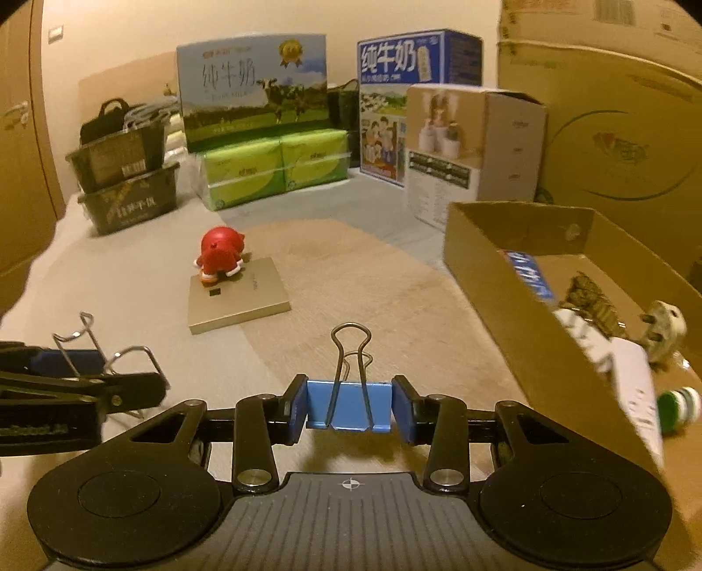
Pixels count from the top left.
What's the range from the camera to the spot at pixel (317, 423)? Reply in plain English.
That's 12.2 centimeters.
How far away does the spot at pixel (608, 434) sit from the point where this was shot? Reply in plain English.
Estimated at 10.8 centimeters.
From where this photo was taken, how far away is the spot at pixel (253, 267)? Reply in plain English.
31.5 centimeters or so.
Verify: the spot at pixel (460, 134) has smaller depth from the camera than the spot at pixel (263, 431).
No
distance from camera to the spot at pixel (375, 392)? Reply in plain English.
12.9 centimeters from the camera.
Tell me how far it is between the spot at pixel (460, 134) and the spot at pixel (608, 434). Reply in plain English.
approx 31.6 centimeters
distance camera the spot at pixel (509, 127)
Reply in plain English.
I'd say 29.3 centimeters.
